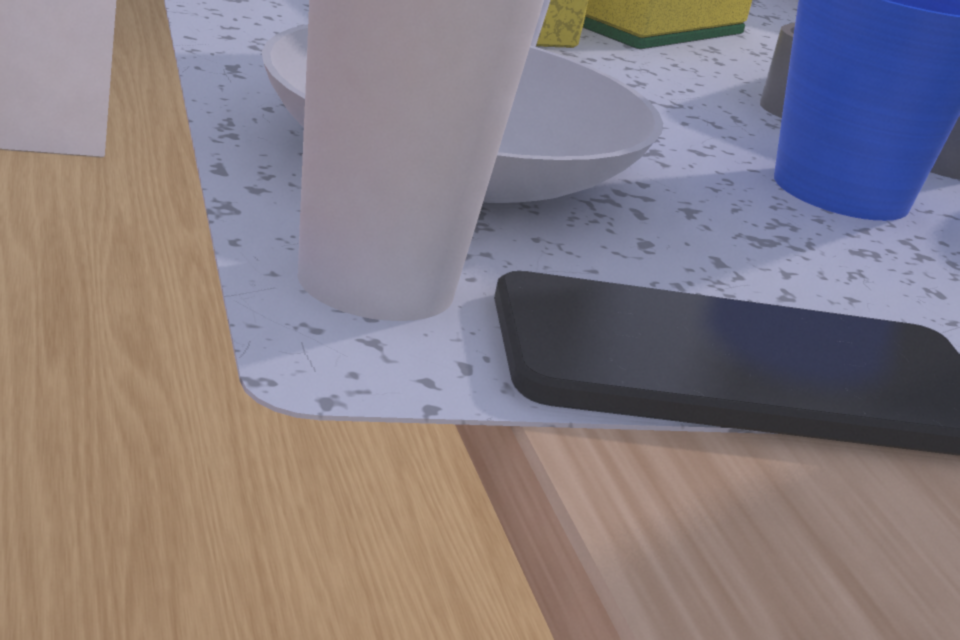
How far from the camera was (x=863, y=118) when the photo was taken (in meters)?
0.534

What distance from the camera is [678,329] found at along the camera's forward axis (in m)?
0.412

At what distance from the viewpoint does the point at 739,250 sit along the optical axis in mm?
501

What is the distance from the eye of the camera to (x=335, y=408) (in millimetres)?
352

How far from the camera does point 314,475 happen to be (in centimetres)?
177.5

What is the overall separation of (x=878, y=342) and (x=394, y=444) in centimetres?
147.3

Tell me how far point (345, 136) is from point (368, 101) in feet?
0.043

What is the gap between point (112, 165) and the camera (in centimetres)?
254.3

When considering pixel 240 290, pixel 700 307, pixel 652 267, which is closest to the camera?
pixel 240 290

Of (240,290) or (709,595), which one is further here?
(240,290)

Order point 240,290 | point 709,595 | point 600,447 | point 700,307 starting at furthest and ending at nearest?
point 700,307 > point 240,290 > point 600,447 > point 709,595

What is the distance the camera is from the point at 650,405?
374 millimetres

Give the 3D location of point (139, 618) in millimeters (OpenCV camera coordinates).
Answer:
(-354, 310, 1476)

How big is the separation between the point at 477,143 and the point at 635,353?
7.2cm

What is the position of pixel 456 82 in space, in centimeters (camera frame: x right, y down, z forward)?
(-0.6, -6.1, 36.5)

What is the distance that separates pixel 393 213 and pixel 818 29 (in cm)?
22.8

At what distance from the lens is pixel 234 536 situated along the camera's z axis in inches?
64.26

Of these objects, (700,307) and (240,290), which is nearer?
(240,290)

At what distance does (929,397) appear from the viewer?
402 mm

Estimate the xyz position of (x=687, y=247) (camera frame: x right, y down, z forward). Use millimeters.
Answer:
(72, -25, 494)

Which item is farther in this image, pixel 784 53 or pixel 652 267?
pixel 784 53

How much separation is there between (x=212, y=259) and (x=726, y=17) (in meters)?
1.597

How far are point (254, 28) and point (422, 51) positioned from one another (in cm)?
29.6
